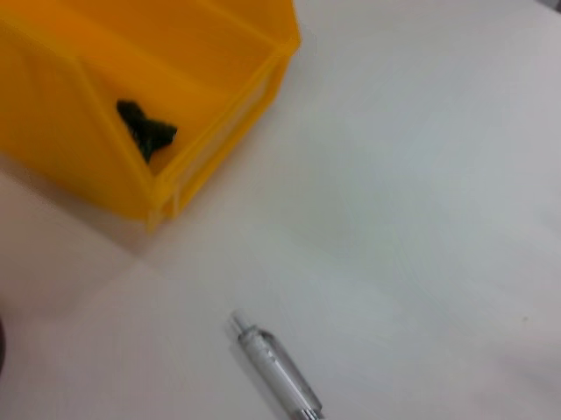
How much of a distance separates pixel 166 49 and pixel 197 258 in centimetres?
13.8

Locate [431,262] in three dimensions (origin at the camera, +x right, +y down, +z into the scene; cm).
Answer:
(9.1, 2.9, 31.2)

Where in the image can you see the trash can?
(132,97)

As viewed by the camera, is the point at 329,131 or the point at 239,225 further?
the point at 329,131

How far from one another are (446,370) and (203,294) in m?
0.131

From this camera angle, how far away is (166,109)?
12.73 inches

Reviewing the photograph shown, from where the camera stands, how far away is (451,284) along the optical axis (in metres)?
0.307

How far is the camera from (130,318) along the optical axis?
255 millimetres

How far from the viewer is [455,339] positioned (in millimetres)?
288

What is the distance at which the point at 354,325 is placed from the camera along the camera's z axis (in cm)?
27.9

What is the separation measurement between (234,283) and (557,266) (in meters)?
0.203

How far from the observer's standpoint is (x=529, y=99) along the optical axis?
0.414 metres

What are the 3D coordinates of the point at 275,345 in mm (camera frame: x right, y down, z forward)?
(0, 64, 256)

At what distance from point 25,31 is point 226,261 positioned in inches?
5.77

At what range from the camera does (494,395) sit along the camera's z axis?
276mm

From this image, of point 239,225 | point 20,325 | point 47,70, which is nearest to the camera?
point 47,70

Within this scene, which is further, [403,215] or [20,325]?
[403,215]

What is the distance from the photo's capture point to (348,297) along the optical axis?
0.940 feet
